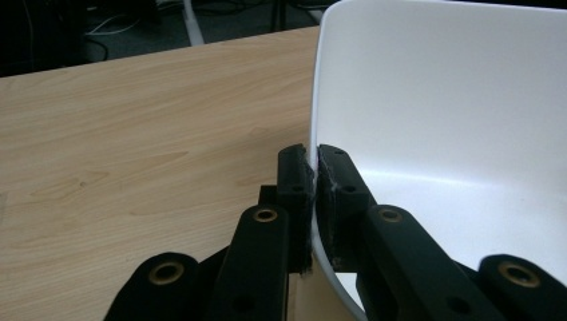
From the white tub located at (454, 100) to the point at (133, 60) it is 37.9 cm.
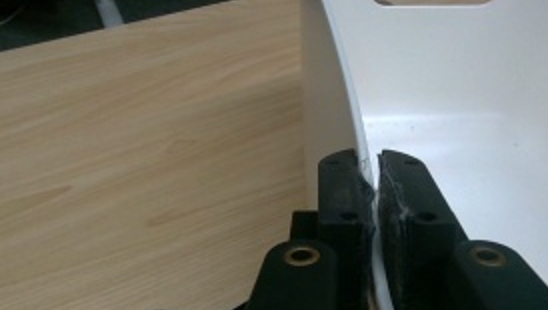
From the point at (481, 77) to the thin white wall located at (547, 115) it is 5.0 cm.
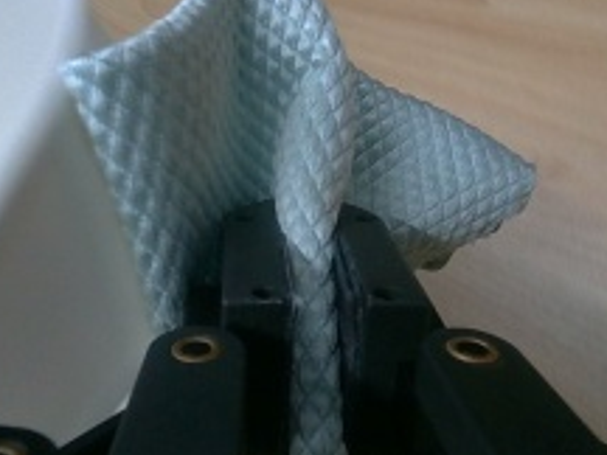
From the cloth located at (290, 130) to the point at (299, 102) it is 0.5 cm.
